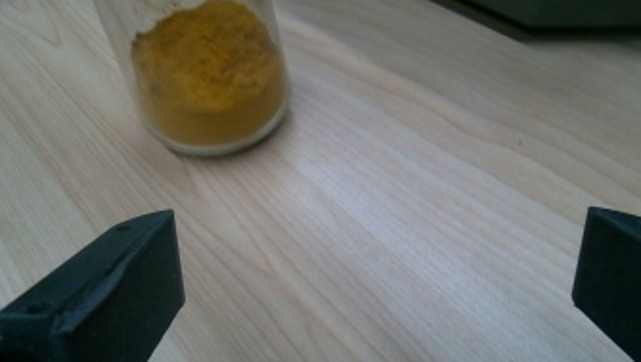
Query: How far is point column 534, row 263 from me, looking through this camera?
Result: 12.4 cm
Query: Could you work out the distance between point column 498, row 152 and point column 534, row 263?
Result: 4.6 cm
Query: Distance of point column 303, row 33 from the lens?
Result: 21.4 cm
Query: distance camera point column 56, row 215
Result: 15.5 cm
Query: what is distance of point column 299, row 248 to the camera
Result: 13.7 cm
